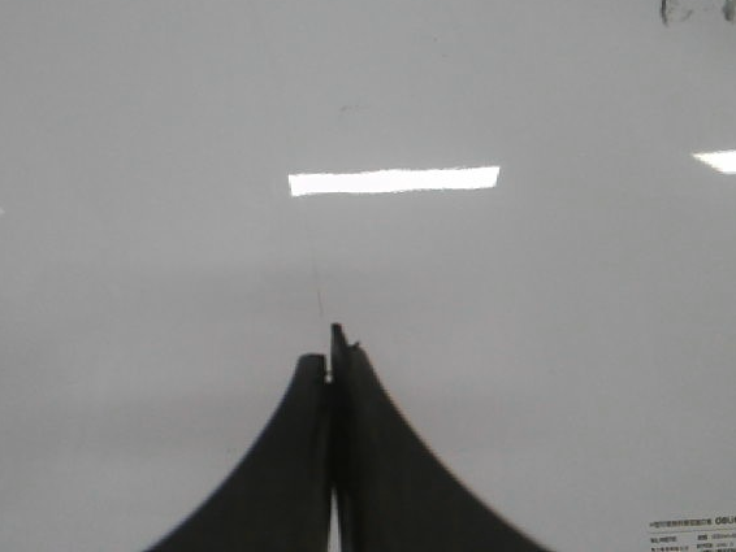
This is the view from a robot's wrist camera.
Where is the printed label at pixel (698, 533) left-right relative to the gripper fingers, and how far? Roughly is fine.
Estimate: 166 mm right.
Along the gripper's forward direction, how far do the fingertips have left to the printed label at pixel (698, 533)? Roughly is fine.
Approximately 128 mm.
